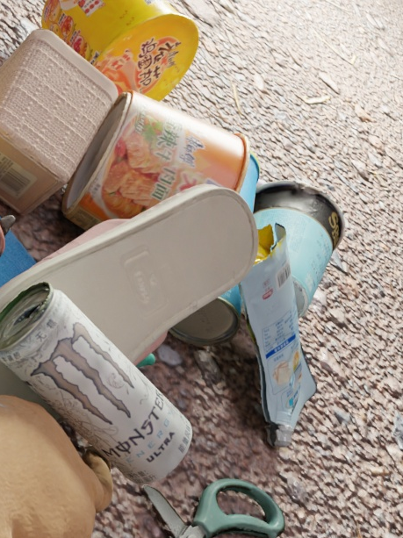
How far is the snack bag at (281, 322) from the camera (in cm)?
72.0
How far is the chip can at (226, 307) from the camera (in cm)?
76.4
